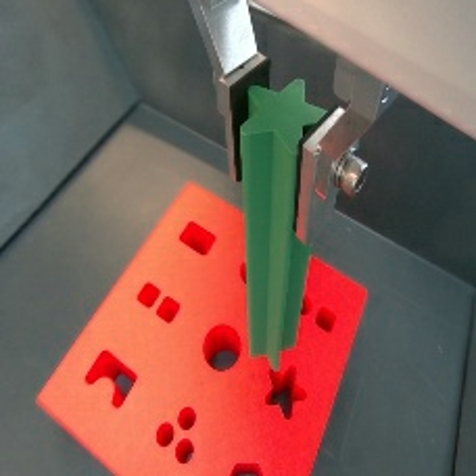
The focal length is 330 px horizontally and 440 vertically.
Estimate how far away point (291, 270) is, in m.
0.165
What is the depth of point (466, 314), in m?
0.397
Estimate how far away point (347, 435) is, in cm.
33.1
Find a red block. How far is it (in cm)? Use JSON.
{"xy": [230, 287], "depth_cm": 33.9}
